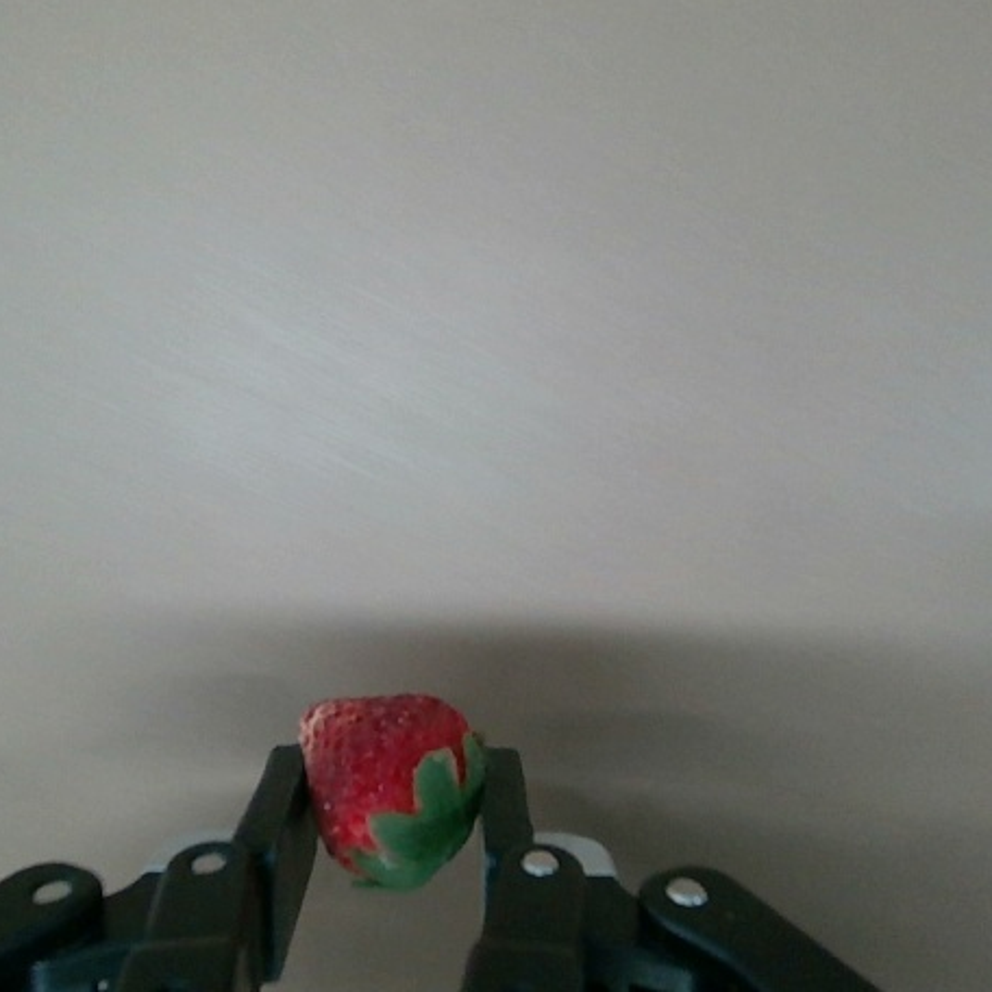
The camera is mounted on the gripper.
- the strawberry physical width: 2.9 centimetres
